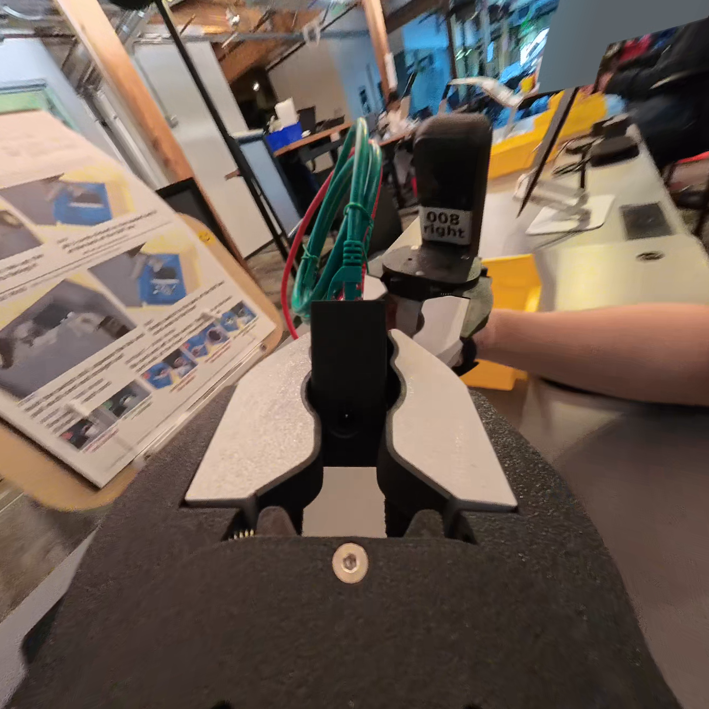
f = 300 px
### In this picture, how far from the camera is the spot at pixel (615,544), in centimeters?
Roughly 25.1 cm from the viewpoint.

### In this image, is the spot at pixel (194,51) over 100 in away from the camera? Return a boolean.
True

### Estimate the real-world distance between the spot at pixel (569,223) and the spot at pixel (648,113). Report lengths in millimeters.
That's roughly 1193 mm.

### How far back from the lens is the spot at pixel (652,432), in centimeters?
About 30.8 cm from the camera.

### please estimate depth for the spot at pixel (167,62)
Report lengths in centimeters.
Estimated at 406.6 cm.

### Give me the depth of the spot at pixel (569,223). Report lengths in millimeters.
Roughly 790 mm from the viewpoint.

